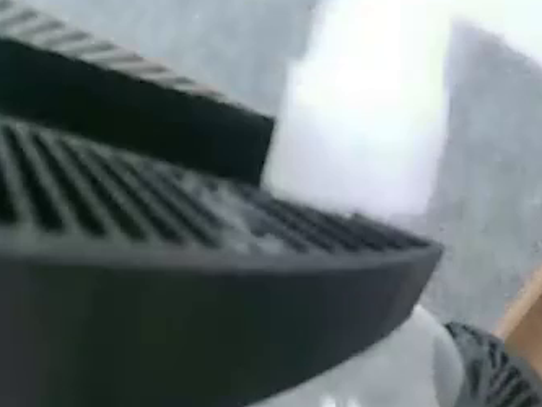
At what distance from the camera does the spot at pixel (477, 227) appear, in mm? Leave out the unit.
364
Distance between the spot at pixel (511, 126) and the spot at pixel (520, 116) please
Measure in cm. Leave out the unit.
1.3
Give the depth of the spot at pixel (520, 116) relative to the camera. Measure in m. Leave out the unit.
0.431
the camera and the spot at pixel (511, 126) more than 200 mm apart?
Yep.
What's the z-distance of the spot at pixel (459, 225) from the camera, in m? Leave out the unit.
0.363
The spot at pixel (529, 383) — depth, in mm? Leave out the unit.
101
